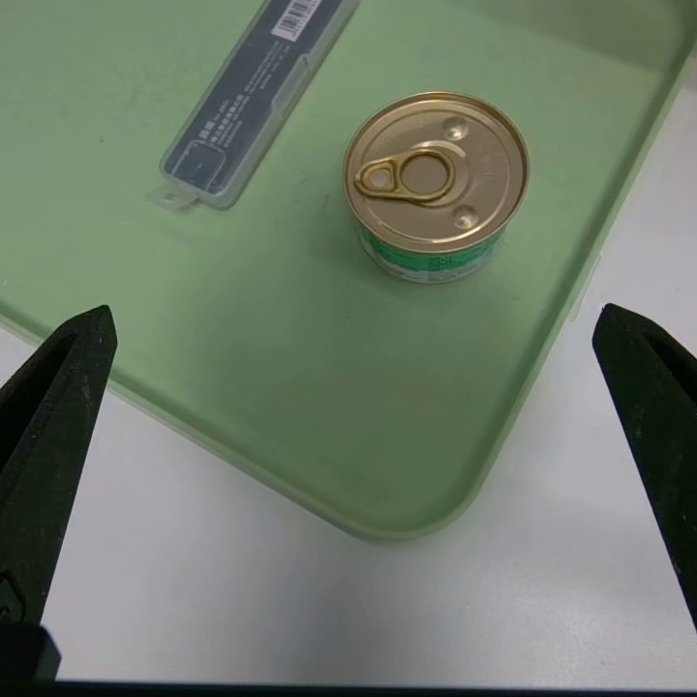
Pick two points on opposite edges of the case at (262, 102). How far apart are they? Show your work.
Actual size ~ 3.5 cm
Edge pixels: (219, 76), (286, 118)
Size in the image = sqrt((286 - 219)**2 + (118 - 76)**2) = 79 px
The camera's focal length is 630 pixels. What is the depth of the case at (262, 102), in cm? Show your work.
Depth = focal length * actual size / size in the image = 630 * 3.5 / 79 = 27.9 cm
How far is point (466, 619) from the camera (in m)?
0.223
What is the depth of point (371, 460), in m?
0.241
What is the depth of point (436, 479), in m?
0.236
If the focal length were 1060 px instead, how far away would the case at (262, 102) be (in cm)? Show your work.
Depth = focal length * actual size / size in the image = 1060 * 3.5 / 79 = 47.0 cm
